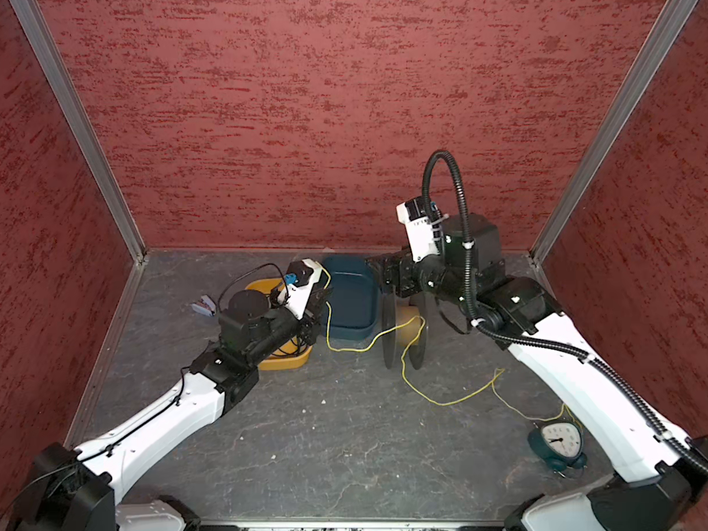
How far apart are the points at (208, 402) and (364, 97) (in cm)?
70.7
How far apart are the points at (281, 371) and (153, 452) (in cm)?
50.9
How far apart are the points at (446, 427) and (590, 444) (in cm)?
29.9
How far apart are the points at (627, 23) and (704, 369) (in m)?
0.659
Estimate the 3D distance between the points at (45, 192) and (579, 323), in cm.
129.7
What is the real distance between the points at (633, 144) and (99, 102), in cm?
117.2
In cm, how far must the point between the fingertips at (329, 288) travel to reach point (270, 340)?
16.1
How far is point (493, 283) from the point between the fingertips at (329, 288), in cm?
30.0
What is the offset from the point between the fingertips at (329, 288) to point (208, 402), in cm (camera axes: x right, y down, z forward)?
-16.3, 15.1, -20.7
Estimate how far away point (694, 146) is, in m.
0.758
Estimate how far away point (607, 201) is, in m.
0.984
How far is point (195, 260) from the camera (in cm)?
121.8
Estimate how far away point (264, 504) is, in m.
0.812
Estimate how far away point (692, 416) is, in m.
0.758
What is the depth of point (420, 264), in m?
0.624
